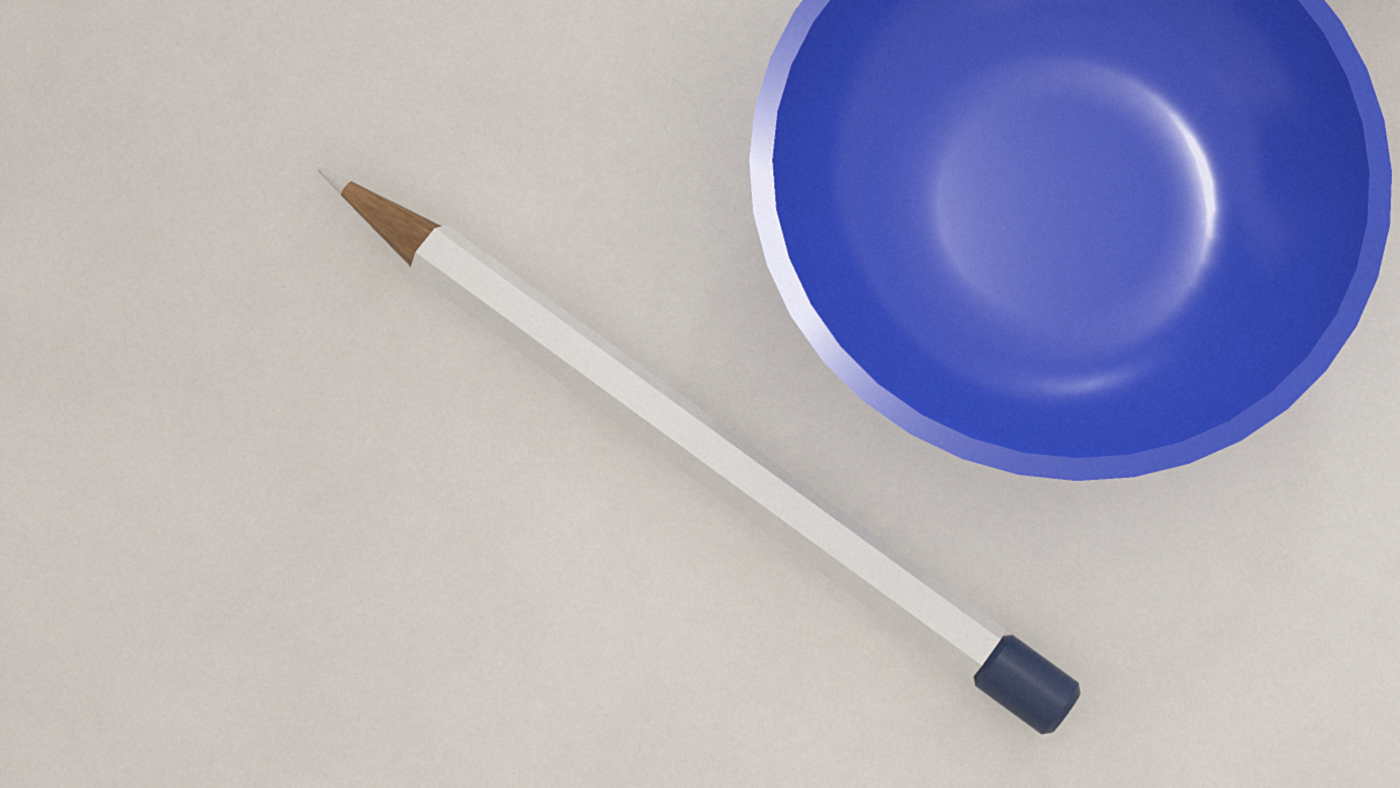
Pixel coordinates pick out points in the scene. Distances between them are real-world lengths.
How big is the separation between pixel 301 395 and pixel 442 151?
0.040 m

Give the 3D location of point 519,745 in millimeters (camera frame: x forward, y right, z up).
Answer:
(297, -24, -47)

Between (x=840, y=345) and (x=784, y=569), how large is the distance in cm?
3.4

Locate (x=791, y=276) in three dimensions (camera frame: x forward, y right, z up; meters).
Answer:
(0.290, 0.012, 0.015)

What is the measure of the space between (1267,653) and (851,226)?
8.1 cm

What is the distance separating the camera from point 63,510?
0.304 meters

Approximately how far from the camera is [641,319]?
0.310m

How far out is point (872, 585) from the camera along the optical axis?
0.963 ft

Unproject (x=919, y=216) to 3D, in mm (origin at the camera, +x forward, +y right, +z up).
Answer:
(310, 31, 25)

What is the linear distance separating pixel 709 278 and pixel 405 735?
0.076 meters

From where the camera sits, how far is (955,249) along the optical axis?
30.8 centimetres

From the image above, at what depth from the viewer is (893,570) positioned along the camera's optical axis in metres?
0.294

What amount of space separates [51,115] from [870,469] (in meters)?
0.128

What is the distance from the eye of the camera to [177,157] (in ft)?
1.037

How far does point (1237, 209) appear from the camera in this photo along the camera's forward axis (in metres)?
0.309

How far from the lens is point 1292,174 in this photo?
1.000 ft

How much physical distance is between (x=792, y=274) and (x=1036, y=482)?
0.153 feet

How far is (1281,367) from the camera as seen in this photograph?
29.0 centimetres
